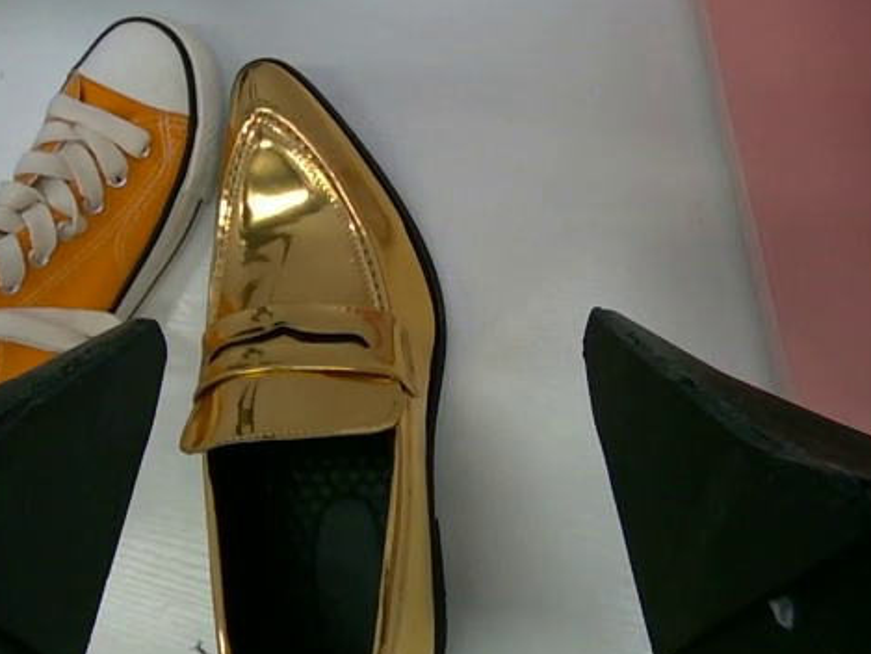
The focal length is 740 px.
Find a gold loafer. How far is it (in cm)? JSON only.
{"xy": [311, 400], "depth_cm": 26.2}
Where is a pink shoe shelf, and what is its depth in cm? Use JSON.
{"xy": [840, 121], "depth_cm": 31.5}
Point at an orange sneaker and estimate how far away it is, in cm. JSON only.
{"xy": [60, 251], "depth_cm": 32.8}
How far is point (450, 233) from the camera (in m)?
0.353
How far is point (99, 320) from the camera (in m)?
0.332
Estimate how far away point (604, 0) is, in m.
0.366
